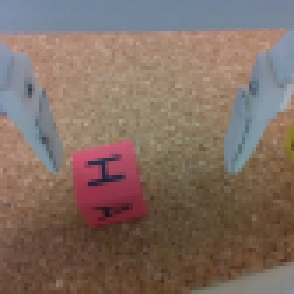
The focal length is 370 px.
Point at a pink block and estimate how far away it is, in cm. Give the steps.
Location: (106, 183)
Edges: (101, 149), (115, 222)
Size in pixels = √((115 - 101)² + (222 - 149)²) = 74 px
Physical size ≈ 4.2 cm
Distance = focal length × physical size / size in pixels = 370 × 4.2 / 74 = 21.0 cm
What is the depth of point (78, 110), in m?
0.264
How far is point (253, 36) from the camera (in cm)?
29.5
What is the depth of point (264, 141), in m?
0.240
